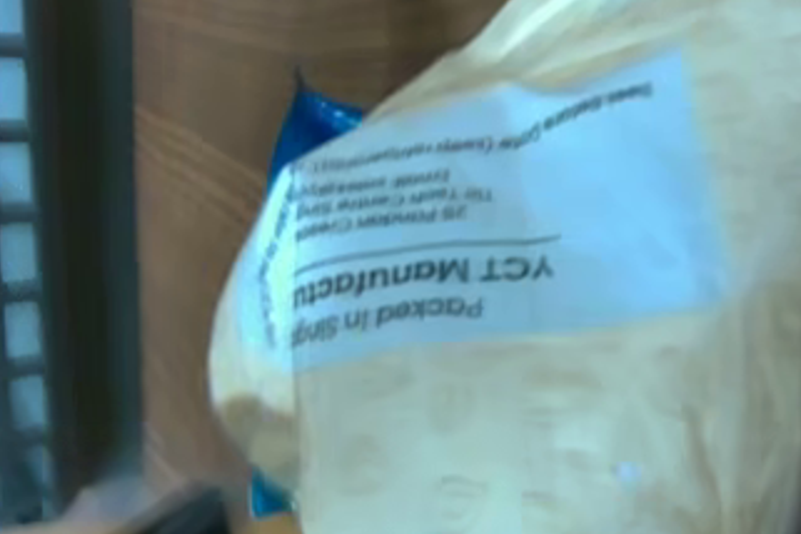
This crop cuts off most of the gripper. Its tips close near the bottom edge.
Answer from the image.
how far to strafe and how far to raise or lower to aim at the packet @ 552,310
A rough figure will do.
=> 0 inches to the right and 1 inch up, roughly.
